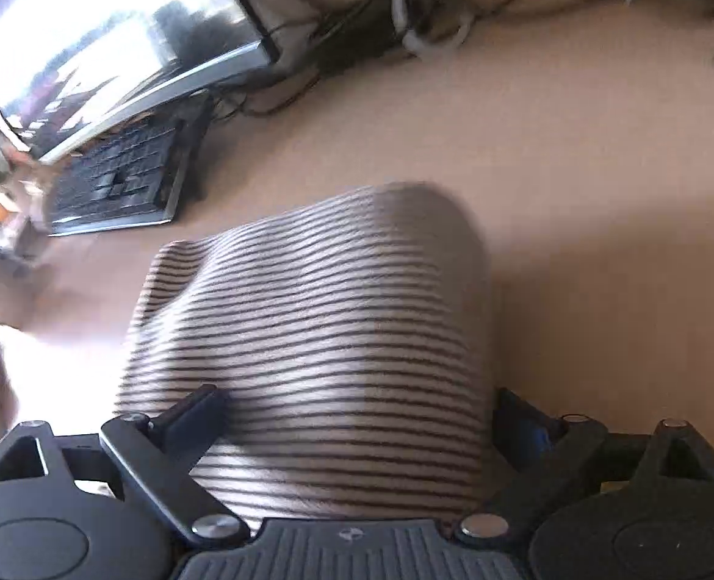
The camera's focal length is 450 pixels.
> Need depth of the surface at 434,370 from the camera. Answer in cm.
The range from the camera to the surface at 434,370 is 10.7 centimetres.
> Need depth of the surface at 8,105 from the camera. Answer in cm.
The range from the camera to the surface at 8,105 is 53.8 centimetres.
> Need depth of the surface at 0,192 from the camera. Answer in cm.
The range from the camera to the surface at 0,192 is 96.1 centimetres.
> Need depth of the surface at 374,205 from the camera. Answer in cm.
The range from the camera to the surface at 374,205 is 13.7 centimetres.
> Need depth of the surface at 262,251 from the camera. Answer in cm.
The range from the camera to the surface at 262,251 is 15.0 centimetres.
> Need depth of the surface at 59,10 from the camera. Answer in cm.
The range from the camera to the surface at 59,10 is 28.7 centimetres.
